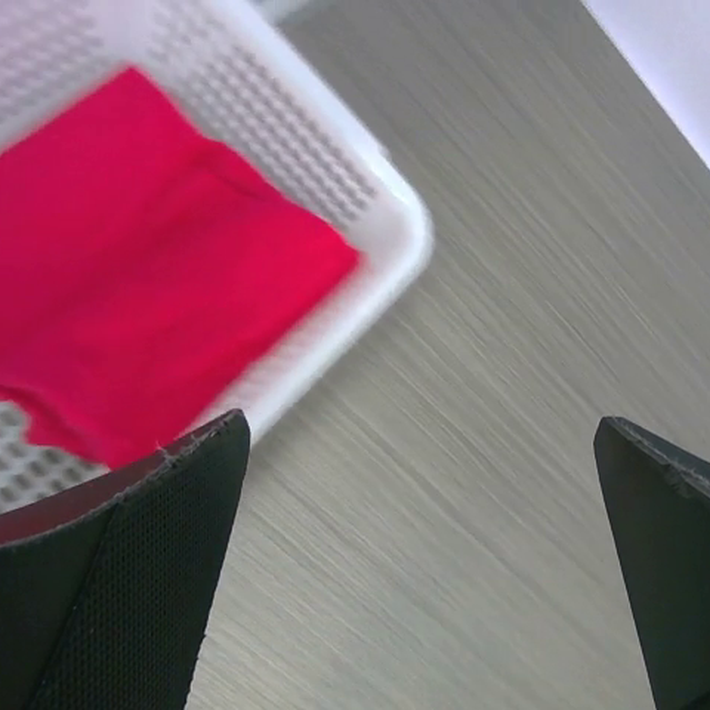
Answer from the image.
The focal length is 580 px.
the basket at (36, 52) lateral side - Left
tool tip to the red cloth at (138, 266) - 0.257 meters
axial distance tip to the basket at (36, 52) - 0.274 meters
